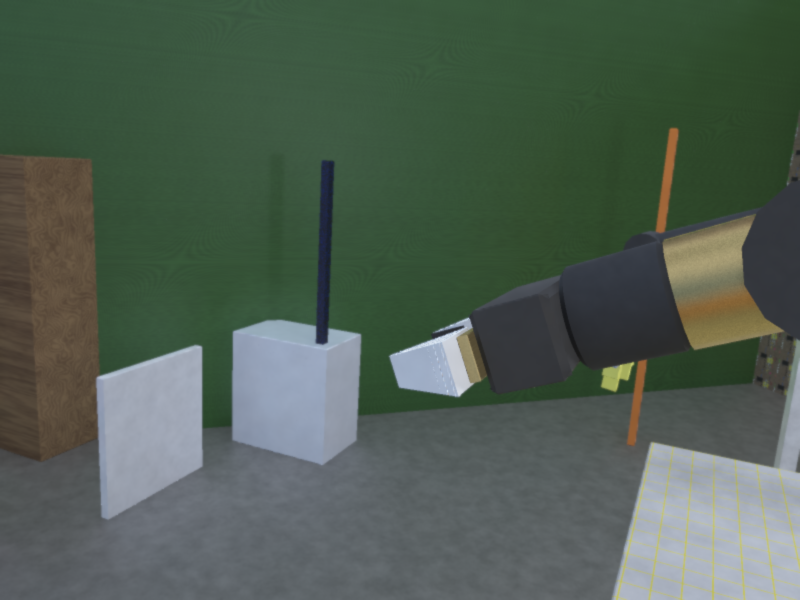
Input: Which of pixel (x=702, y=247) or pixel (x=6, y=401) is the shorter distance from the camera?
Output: pixel (x=702, y=247)
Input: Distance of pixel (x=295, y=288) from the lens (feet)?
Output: 10.2
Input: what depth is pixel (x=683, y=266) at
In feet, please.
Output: 1.0
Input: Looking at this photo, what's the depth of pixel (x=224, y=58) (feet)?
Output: 9.2
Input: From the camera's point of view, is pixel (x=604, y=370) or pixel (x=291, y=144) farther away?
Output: pixel (x=291, y=144)
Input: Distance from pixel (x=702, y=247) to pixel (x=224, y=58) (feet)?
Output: 9.3
